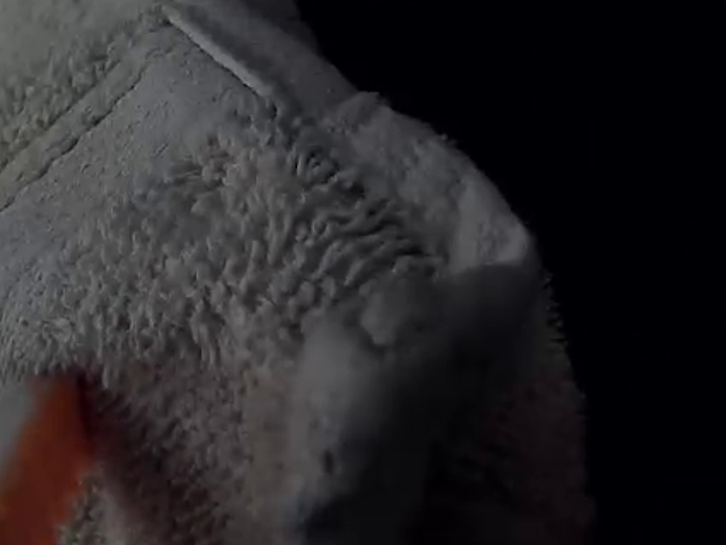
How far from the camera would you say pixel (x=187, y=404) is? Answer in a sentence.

Judging by eye, pixel (x=187, y=404) is 119mm from the camera.

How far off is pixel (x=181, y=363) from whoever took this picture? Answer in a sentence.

The distance from the camera to pixel (x=181, y=363) is 119mm.

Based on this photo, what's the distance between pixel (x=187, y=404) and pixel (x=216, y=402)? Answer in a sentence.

A string stretched from pixel (x=187, y=404) to pixel (x=216, y=402) would measure 4mm.

